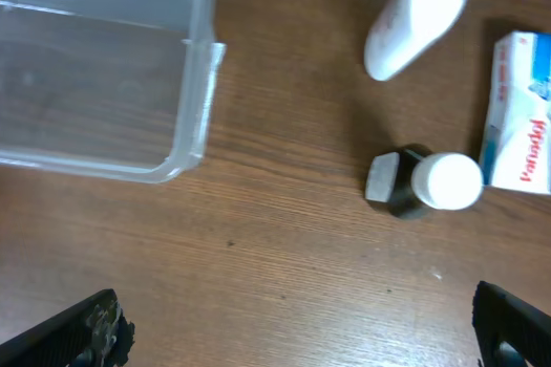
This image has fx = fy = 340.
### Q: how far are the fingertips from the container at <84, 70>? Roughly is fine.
28 centimeters.

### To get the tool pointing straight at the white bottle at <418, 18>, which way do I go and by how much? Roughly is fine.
Right by 8 centimeters, up by 8 centimeters.

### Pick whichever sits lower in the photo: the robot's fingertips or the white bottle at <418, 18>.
The robot's fingertips.

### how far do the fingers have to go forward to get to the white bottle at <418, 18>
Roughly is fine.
14 centimeters.

